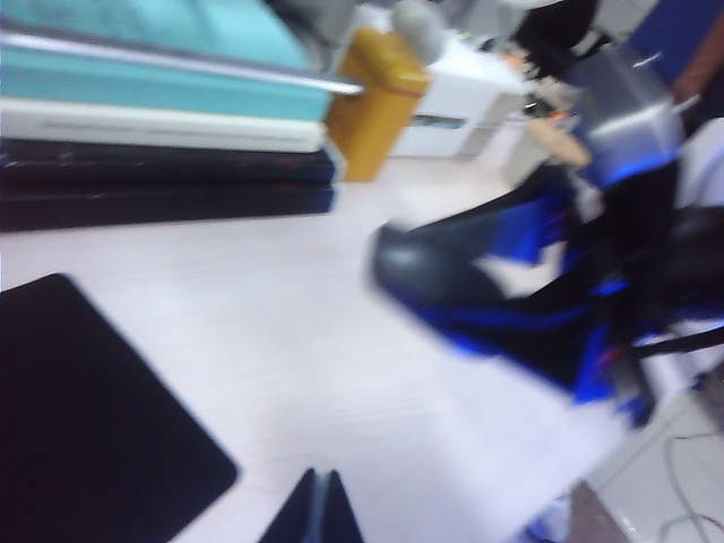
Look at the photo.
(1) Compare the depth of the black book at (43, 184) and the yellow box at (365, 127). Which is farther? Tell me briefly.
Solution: The yellow box is more distant.
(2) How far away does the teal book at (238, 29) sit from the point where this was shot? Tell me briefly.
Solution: 456 mm.
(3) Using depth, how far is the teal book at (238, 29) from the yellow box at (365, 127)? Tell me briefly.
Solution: About 145 mm apart.
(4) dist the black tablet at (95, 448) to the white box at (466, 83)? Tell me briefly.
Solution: Looks like 532 mm.
